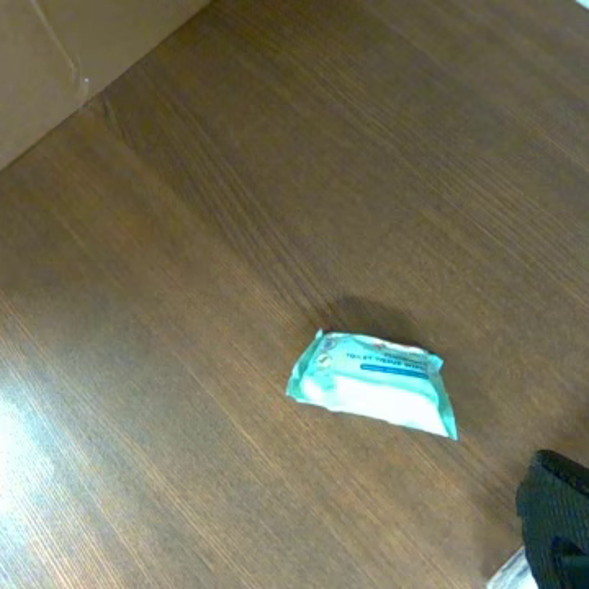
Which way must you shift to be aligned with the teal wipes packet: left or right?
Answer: right
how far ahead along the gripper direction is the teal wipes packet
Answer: 25.4 cm
